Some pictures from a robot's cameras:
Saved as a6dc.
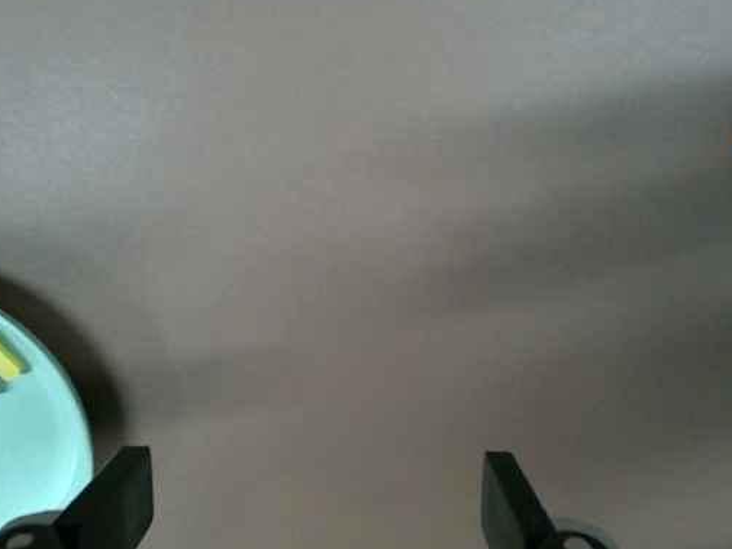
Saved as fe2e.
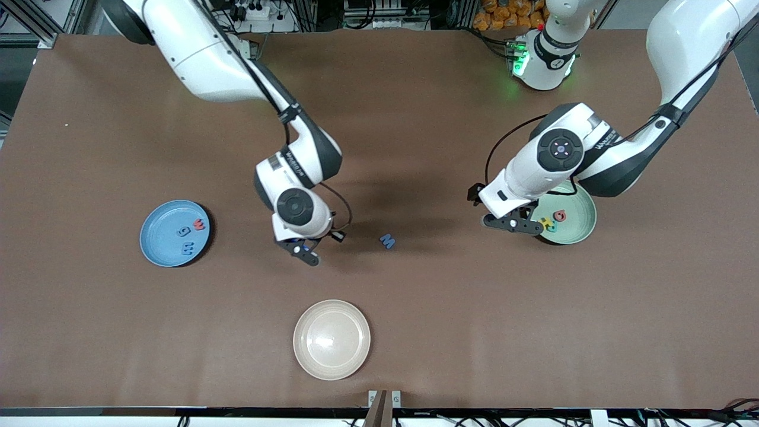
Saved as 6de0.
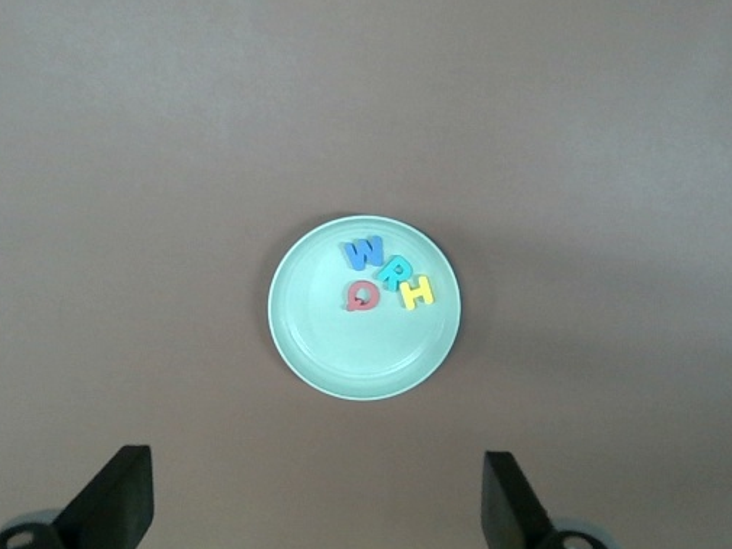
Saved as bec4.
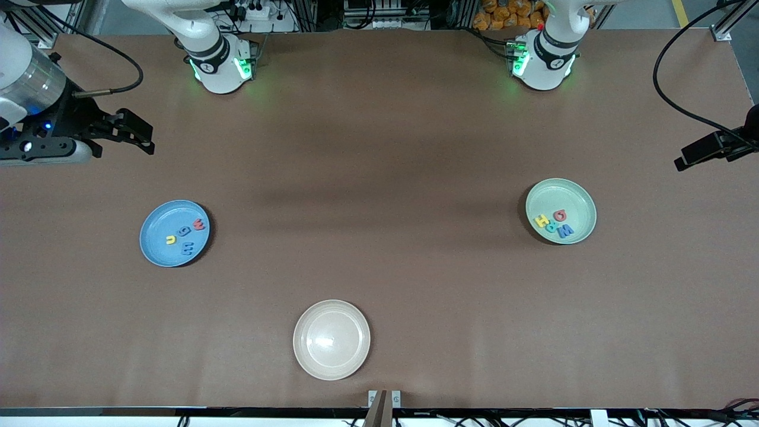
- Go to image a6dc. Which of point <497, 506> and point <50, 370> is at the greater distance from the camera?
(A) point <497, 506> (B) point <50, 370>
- (B)
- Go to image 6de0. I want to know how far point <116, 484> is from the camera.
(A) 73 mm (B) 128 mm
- (B)
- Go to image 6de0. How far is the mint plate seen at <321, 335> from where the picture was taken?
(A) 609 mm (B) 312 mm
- (A)
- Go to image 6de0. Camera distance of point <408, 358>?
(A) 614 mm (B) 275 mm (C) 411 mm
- (A)
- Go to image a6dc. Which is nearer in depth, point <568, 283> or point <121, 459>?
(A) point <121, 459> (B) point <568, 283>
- (A)
